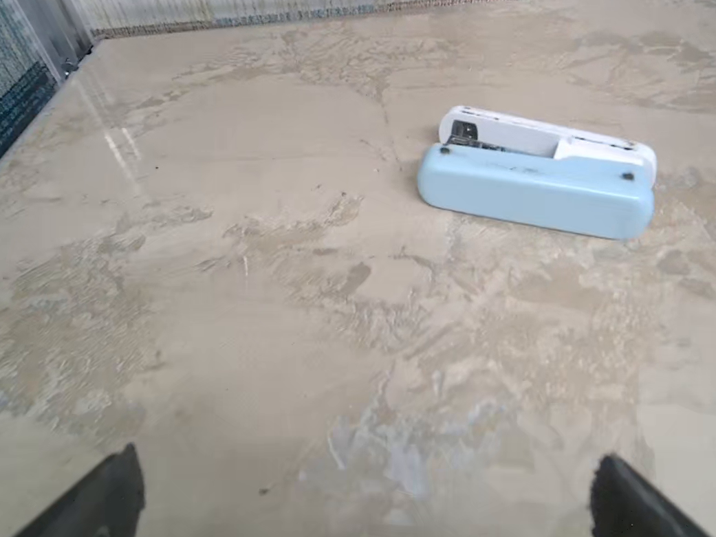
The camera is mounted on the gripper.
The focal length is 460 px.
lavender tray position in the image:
no lavender tray in view
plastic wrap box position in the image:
no plastic wrap box visible
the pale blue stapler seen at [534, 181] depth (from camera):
20.3 cm
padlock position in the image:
padlock not found
